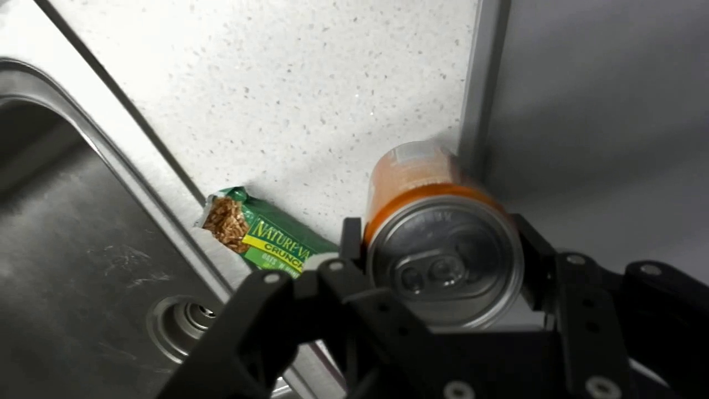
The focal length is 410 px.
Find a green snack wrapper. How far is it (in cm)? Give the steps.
Position in the image: (262, 233)
Endpoints: (249, 262), (280, 210)
Span in the image = √((280 − 249)² + (262 − 210)²) = 61 px
Physical span ≈ 4.2 cm
Depth = focal length × physical span / span in the image = 410 × 4.2 / 61 = 28.2 cm
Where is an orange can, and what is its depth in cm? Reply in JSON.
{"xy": [441, 239], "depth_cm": 14.0}
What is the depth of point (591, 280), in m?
0.115
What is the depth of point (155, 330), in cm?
47.7
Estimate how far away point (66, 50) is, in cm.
25.9
